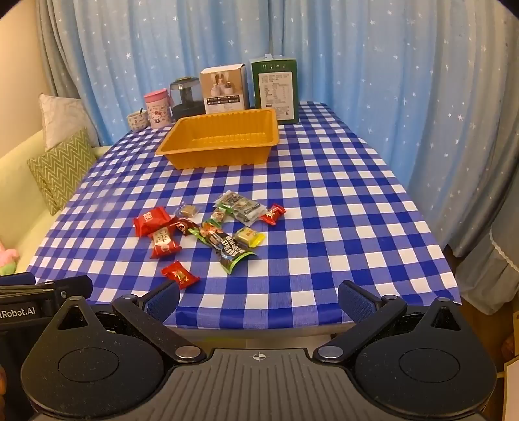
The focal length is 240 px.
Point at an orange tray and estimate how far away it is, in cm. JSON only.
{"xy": [235, 138], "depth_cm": 63.1}
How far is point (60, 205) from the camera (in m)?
1.031
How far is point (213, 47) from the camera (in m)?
0.834
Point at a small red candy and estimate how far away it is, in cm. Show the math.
Location: (276, 211)
Endpoints: (266, 222), (279, 205)
Size in the image = √((279 − 266)² + (222 − 205)²) = 21 px
Real size ≈ 3.5 cm
Distance = focal length × real size ÷ size in the image = 240 × 3.5 ÷ 21 = 40.0 cm
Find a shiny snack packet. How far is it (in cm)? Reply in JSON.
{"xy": [175, 272], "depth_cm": 30.8}
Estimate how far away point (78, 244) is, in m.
0.389
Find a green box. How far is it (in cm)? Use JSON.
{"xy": [274, 75], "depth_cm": 58.2}
